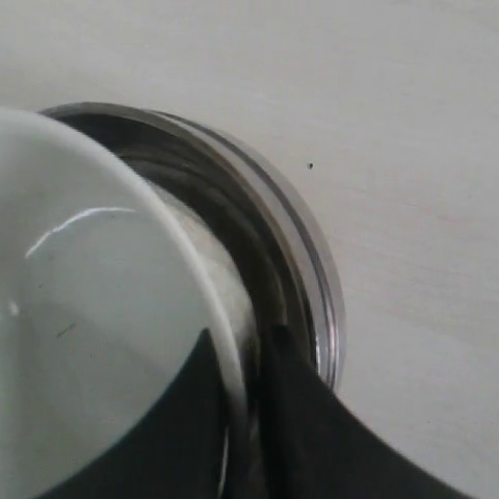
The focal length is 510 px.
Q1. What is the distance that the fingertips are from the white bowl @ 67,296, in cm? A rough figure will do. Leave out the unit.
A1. 7

